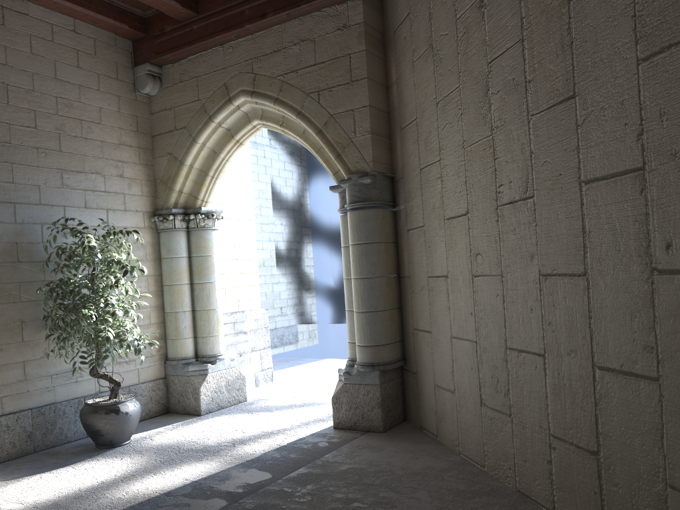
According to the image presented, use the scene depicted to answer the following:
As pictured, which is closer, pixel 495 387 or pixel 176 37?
pixel 495 387

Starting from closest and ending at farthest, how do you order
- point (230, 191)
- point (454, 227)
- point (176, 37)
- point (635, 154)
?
point (635, 154), point (454, 227), point (176, 37), point (230, 191)

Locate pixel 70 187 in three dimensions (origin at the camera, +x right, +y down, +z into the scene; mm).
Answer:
(-2006, -706, 4382)

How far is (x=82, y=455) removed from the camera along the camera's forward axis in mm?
3888

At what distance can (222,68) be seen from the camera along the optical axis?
461 cm

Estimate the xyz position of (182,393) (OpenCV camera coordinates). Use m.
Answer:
(-1.32, 0.93, 4.94)

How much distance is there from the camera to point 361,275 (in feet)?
13.1

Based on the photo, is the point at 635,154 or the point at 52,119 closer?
the point at 635,154

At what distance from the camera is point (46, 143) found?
13.9ft

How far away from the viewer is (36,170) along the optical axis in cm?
416

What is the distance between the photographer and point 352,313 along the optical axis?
13.9ft

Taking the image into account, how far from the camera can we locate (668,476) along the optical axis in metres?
1.86

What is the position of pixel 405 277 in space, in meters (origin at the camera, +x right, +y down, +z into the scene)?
(0.45, -0.03, 4.09)

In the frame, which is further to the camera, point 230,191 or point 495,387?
point 230,191

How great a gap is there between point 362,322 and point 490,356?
3.98 feet

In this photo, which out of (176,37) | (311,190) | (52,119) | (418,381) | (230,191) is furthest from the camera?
(311,190)

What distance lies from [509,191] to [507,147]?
0.20 metres

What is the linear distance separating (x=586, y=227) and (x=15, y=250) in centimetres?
362

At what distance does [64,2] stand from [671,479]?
15.3ft

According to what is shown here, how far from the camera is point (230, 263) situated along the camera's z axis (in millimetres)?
5828

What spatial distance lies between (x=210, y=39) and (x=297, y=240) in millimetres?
2571

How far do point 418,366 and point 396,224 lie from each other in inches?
39.9

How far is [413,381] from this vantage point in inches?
160
